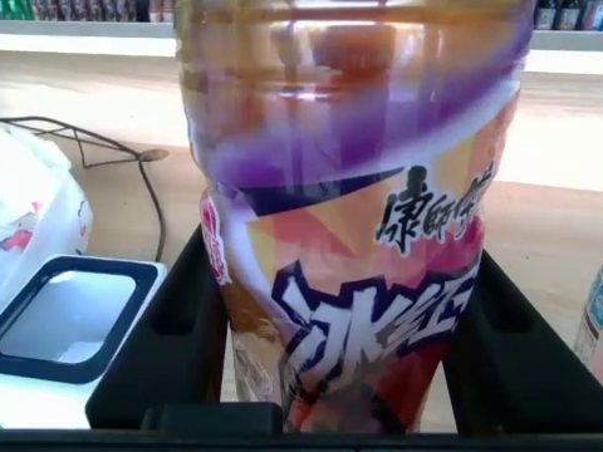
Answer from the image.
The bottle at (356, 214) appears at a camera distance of 7 cm.
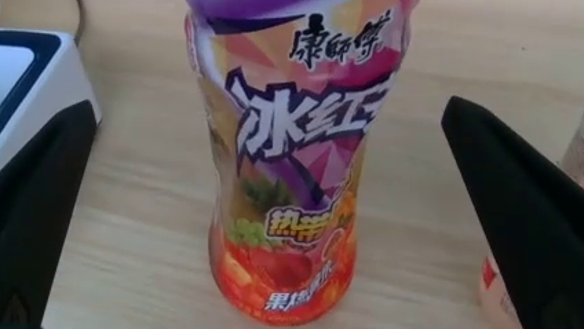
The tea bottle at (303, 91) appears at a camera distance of 10 cm.
